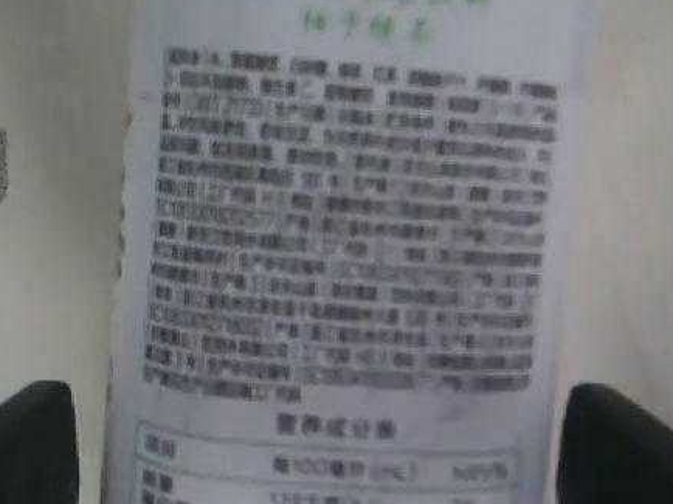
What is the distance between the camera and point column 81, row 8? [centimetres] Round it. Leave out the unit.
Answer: 15
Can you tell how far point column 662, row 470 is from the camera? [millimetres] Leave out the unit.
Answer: 93
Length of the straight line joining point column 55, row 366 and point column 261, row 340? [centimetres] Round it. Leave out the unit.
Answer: 8
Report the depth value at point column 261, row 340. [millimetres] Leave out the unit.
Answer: 91
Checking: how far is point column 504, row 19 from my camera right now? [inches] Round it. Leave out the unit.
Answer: 4
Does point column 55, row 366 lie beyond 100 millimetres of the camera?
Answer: Yep
